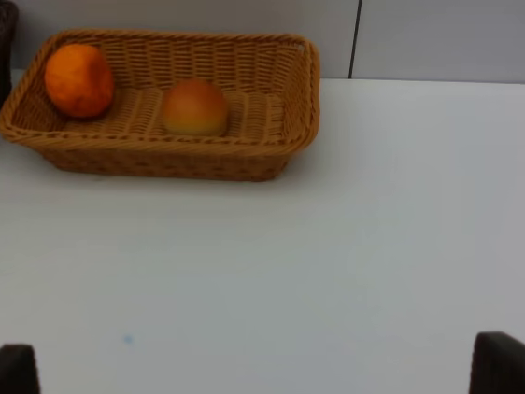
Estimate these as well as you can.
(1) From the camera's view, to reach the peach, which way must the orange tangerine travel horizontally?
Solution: right
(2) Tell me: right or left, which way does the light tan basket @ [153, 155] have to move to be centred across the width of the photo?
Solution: right
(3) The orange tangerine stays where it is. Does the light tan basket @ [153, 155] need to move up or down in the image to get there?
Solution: up
